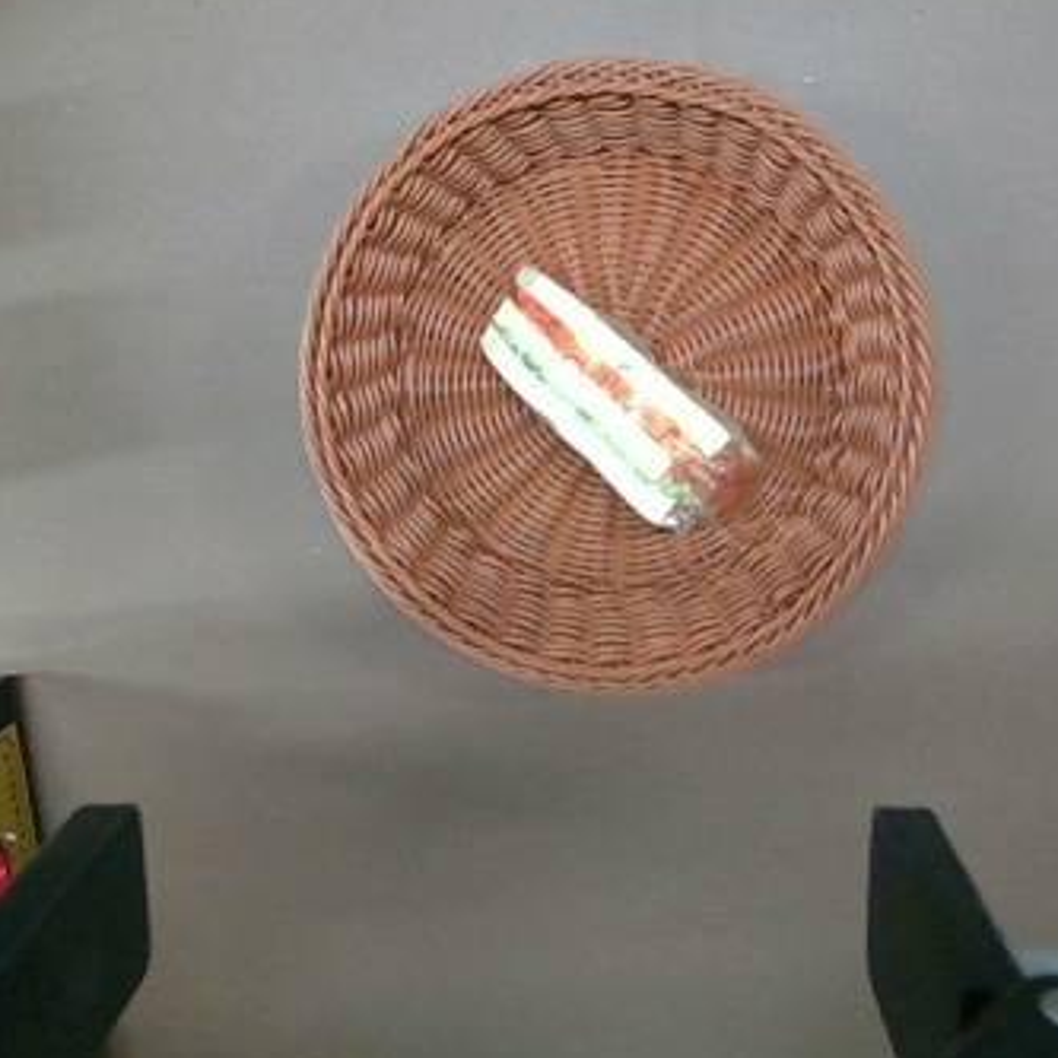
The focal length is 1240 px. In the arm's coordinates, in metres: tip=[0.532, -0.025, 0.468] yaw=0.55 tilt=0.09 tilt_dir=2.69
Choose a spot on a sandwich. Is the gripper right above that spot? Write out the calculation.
Sandwich: pixel (624, 401)
Where the gripper would land: (614, 479)
Offset right in the picture ≈ 0.005 m
Offset up in the picture ≈ 0.031 m
Picture right, in the arm's axes = (cos(yaw), sin(yaw)) = (cos(0.55), sin(0.55)) = (0.853, 0.523)
Picture up, in the arm's axes = (-sin(yaw), cos(yaw)) = (-0.523, 0.853)
Move = offset right × picture right + offset up × picture up = 0.005 × (0.853, 0.523) + 0.031 × (-0.523, 0.853) = (-0.012, 0.029) m
Target = tip + move = (0.532, -0.025) + (-0.012, 0.029) = (0.520, 0.004) m
Distance to move = √((-0.012)² + 0.029²) = 0.031 m
Lined up (within 0.02 m)? 0.031 ≥ 0.02, so no
